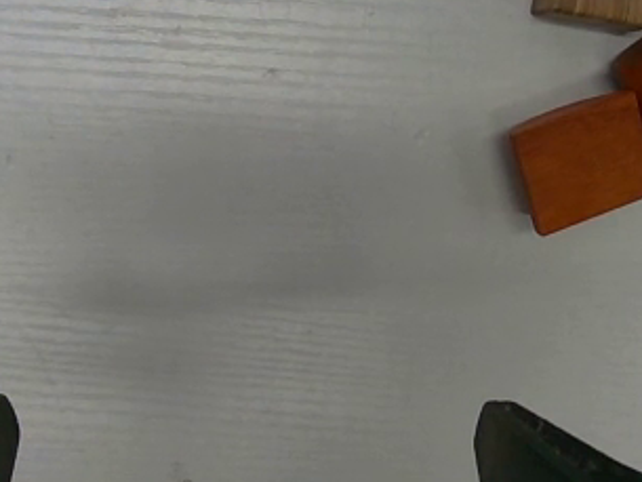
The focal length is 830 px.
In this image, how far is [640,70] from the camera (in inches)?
8.87

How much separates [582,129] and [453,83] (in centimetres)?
3.7

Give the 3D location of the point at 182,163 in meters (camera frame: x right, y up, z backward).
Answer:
(-0.039, 0.021, -0.230)

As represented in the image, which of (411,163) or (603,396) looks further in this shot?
(603,396)

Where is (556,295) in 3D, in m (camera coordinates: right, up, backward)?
(0.071, -0.017, -0.253)

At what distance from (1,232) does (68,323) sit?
0.103 feet

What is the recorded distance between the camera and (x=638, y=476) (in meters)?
0.10

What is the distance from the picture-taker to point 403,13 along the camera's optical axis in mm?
233

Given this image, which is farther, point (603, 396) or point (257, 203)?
point (603, 396)

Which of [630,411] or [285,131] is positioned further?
[630,411]

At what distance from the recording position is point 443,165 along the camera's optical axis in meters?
0.24

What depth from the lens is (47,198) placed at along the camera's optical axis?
0.23 metres

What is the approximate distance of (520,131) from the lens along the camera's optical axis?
227 millimetres

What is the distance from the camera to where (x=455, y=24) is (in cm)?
23.6

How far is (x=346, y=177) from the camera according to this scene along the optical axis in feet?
0.78

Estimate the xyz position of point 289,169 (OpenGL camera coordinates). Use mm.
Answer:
(-9, 20, -235)

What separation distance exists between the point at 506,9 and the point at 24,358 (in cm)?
16.8

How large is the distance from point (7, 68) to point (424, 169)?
0.386 feet

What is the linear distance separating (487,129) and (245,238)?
7.6 cm

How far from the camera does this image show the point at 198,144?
0.23 meters
